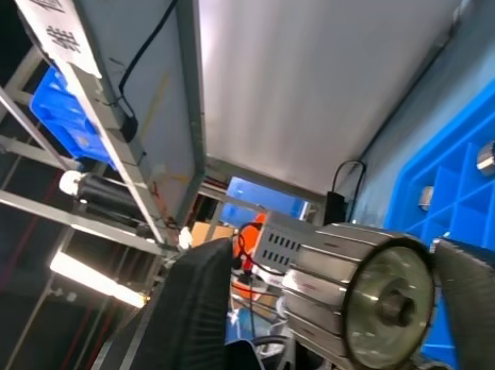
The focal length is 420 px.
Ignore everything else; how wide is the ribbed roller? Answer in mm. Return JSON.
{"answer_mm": 39}

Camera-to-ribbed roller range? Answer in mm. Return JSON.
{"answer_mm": 98}

